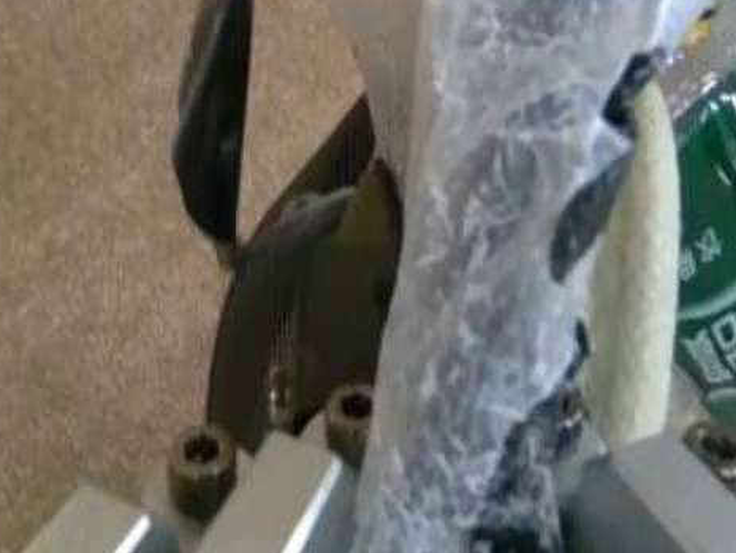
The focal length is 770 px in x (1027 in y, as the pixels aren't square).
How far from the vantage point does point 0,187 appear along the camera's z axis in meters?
0.413

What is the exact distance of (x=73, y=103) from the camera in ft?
1.456

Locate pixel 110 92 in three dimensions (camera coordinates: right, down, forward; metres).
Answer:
(-0.155, -0.083, 0.454)

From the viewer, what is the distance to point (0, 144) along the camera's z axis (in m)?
0.421

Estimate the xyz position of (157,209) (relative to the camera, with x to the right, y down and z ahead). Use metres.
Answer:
(-0.121, -0.029, 0.438)

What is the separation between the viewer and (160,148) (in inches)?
17.81

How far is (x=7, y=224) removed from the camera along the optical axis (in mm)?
408

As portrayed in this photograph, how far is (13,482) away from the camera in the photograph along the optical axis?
0.368 meters

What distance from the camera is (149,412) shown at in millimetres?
400

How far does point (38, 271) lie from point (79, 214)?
0.034 m

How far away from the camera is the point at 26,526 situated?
14.32 inches

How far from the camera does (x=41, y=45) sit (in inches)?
17.71

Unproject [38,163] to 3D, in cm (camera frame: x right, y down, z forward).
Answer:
(-18.6, -4.8, 42.5)
